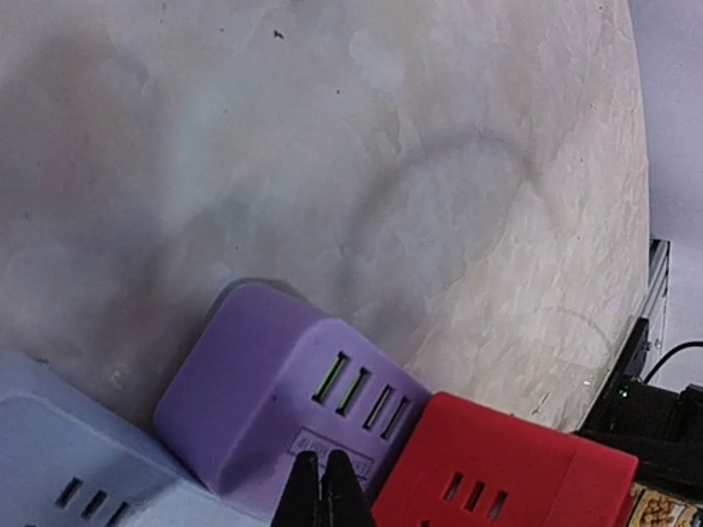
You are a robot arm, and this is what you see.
* **the pale blue power strip left/right from fingers:** Left by 5.3 centimetres.
